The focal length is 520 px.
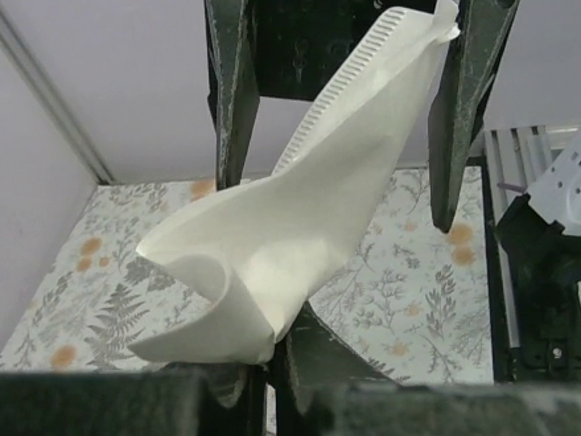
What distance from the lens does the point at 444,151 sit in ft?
0.58

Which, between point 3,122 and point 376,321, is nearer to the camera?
point 376,321

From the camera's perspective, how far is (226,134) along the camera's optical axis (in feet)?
0.56

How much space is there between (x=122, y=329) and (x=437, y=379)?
0.45m

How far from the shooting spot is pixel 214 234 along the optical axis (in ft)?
0.28

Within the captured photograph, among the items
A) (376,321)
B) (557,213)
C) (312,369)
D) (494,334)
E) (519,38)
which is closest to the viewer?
(312,369)

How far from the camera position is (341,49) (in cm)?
20.4

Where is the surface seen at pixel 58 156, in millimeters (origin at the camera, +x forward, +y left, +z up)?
(939, 427, 113)

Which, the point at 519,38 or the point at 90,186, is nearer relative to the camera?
the point at 519,38

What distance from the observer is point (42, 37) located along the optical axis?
0.83 metres

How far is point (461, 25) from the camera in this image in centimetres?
17.1

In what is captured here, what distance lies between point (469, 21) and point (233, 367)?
13.7 centimetres

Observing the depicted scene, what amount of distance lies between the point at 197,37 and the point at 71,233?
425 millimetres

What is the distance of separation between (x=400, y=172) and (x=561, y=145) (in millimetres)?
241

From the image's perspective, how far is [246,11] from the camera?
0.576 feet

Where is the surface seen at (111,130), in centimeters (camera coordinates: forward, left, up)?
(96.2, 33.6, 16.5)

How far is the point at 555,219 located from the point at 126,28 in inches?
26.06

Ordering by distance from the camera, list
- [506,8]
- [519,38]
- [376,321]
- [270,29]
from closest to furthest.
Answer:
[506,8], [270,29], [376,321], [519,38]

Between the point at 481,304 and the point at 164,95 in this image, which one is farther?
the point at 164,95

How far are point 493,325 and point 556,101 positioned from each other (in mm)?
378

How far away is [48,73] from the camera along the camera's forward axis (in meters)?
0.89

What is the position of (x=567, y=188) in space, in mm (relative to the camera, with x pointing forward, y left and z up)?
(493, -262, 28)

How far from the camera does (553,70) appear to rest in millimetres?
748
